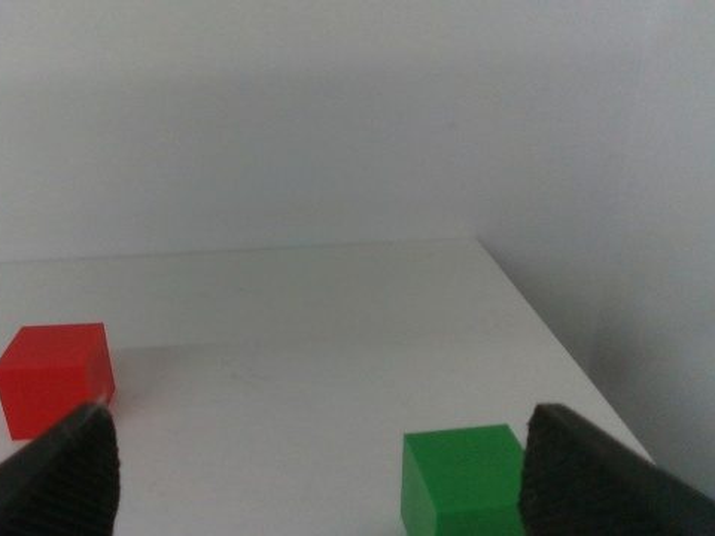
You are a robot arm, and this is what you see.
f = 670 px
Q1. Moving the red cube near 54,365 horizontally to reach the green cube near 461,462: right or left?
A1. Right

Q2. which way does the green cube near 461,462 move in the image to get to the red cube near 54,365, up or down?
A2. Up

